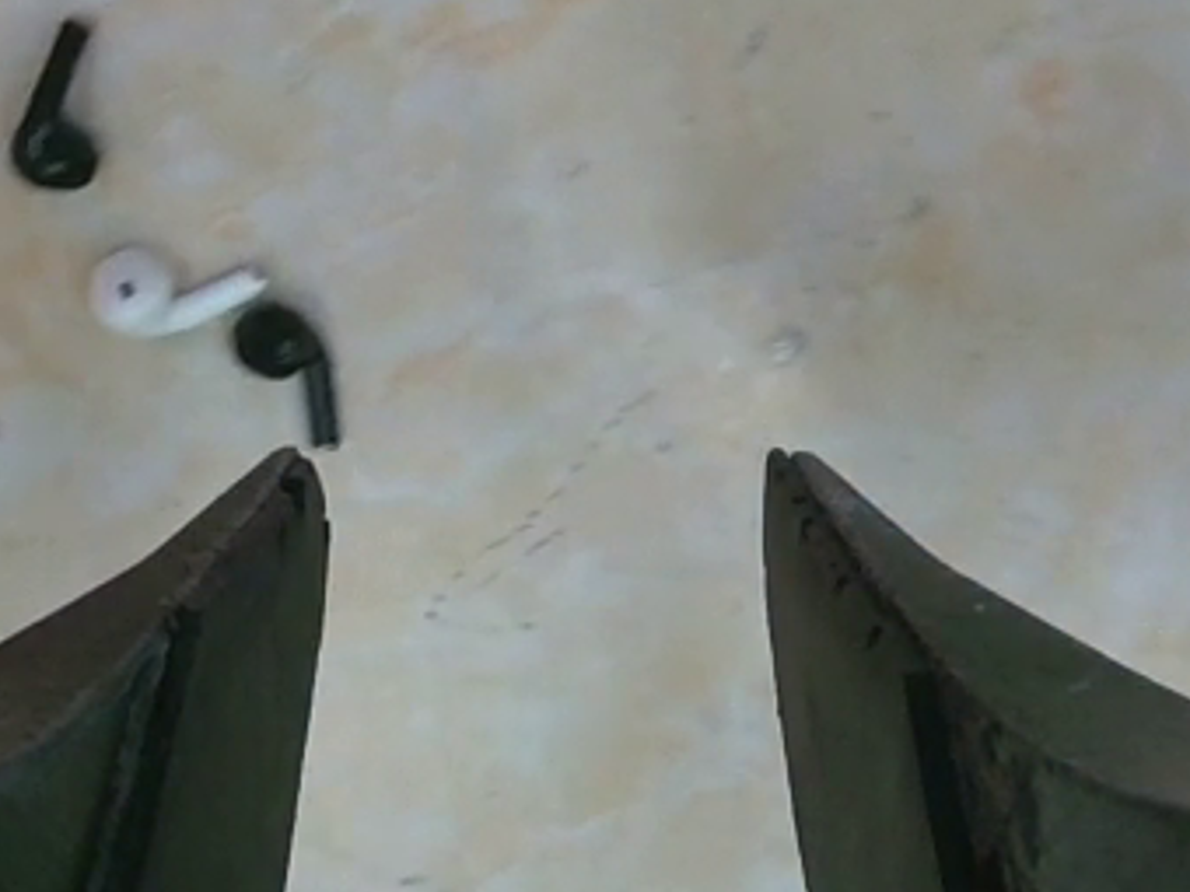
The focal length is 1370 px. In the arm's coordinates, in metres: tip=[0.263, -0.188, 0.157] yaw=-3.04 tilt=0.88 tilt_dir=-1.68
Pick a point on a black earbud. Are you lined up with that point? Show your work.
Black earbud: at (278, 344)
Where the gripper would land if it went straight down: (396, 395)
Error right in the picture ≈ -0.024 m
Error up in the picture ≈ 0.011 m
Picture right, in the arm's axes = (cos(yaw), sin(yaw)) = (cos(-3.04), sin(-3.04)) = (-0.995, -0.101)
Picture up, in the arm's axes = (-sin(yaw), cos(yaw)) = (0.101, -0.995)
Move = error right · picture right + error up · picture up = -0.024 · (-0.995, -0.101) + 0.011 · (0.101, -0.995) = (0.025, -0.009) m
Target = tip + move = (0.263, -0.188) + (0.025, -0.009) = (0.288, -0.197) m
Distance to move = √(0.025² + (-0.009)²) = 0.027 m
Lined up (within 0.02 m)? 0.027 ≥ 0.02, so no
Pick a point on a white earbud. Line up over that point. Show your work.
White earbud: at (138, 292)
Where the gripper would land if it went straight down: (396, 395)
Error right in the picture ≈ -0.051 m
Error up in the picture ≈ 0.021 m
Picture right, in the arm's axes = (cos(yaw), sin(yaw)) = (cos(-3.04), sin(-3.04)) = (-0.995, -0.101)
Picture up, in the arm's axes = (-sin(yaw), cos(yaw)) = (0.101, -0.995)
Move = error right · picture right + error up · picture up = -0.051 · (-0.995, -0.101) + 0.021 · (0.101, -0.995) = (0.053, -0.016) m
Target = tip + move = (0.263, -0.188) + (0.053, -0.016) = (0.316, -0.204) m
Distance to move = √(0.053² + (-0.016)²) = 0.055 m
Lined up to begin with (within 0.02 m)? 0.055 ≥ 0.02, so no
